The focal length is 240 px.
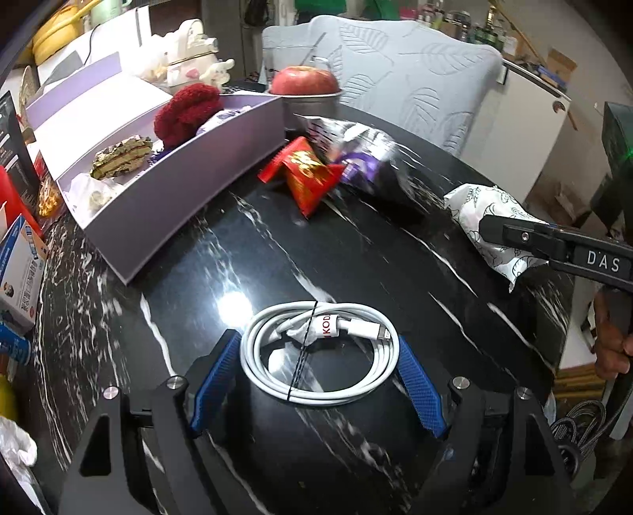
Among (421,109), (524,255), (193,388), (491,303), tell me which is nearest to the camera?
(193,388)

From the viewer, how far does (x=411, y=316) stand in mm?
132

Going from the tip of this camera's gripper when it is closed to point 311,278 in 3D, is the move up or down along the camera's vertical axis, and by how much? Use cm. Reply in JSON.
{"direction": "up", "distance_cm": 2.8}

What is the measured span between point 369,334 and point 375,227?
3.46 inches

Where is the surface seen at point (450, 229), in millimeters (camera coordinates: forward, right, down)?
(173, 109, -31)

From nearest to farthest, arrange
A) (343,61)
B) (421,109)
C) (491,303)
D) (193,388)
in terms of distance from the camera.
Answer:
1. (193,388)
2. (491,303)
3. (421,109)
4. (343,61)

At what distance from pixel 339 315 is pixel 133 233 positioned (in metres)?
0.15

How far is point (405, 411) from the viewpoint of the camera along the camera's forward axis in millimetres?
100

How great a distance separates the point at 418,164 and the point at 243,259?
207 mm

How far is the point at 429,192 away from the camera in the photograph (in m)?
0.20

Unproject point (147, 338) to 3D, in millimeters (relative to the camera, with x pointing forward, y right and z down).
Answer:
(119, -103, 43)

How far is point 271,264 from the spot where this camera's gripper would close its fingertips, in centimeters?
5.1

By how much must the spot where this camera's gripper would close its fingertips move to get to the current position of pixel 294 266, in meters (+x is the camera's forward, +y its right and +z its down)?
(0.021, -0.013, -0.036)

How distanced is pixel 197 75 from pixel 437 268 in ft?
1.39

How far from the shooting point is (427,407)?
6.9 cm

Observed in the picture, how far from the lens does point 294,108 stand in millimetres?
219

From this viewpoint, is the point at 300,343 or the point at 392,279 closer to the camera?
the point at 300,343

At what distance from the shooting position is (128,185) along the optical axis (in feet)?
0.38

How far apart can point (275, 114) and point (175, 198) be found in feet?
0.44

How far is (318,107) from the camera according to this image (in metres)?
0.22

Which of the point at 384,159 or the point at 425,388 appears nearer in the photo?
the point at 425,388

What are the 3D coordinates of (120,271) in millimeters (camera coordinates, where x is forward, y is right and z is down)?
(131, -138, 3)

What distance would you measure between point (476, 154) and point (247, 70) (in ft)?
8.78

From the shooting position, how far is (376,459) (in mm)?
87

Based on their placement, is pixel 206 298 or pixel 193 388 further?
pixel 206 298

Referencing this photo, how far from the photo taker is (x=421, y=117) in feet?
1.17

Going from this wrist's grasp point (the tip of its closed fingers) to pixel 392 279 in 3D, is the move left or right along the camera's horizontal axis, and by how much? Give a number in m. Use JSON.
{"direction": "right", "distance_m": 0.048}
